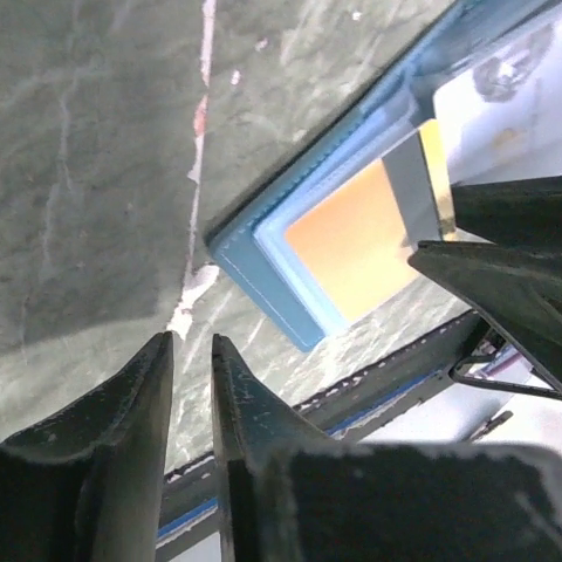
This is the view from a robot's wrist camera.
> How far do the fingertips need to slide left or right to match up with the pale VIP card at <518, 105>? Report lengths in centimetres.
Right 10.0 cm
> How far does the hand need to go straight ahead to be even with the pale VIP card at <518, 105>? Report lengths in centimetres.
6.0 cm
